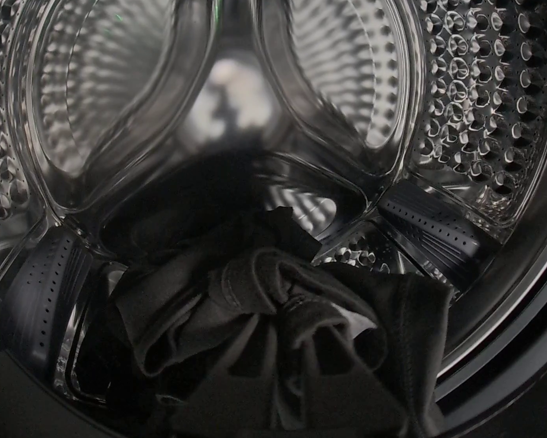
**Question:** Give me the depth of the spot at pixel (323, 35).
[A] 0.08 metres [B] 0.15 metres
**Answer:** B

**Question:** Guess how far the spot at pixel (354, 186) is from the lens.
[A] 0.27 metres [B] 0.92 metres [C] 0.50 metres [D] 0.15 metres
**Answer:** A

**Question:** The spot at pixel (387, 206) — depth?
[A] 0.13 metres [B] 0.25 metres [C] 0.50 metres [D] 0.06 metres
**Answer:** B

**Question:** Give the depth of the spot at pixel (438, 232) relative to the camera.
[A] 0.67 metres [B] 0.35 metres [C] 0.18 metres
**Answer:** C

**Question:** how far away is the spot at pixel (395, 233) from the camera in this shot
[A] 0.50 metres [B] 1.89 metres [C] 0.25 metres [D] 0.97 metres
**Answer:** C

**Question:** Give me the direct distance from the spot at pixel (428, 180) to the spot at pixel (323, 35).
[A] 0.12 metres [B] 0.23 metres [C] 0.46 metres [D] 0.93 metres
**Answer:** B

